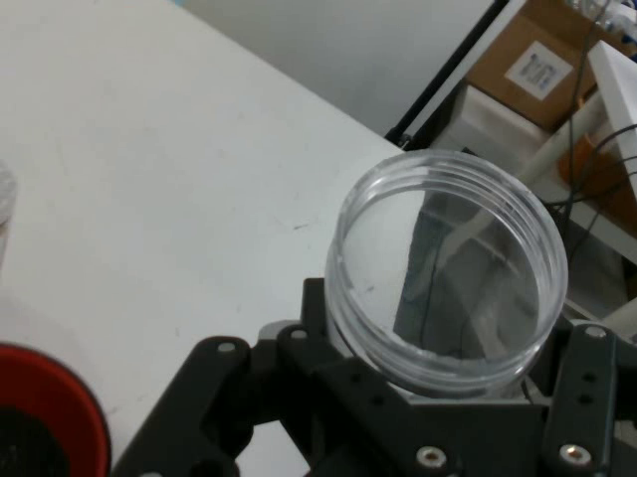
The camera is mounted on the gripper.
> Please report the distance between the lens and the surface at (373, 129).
1363mm
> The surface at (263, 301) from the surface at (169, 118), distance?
255mm
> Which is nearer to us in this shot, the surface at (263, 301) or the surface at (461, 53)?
the surface at (263, 301)
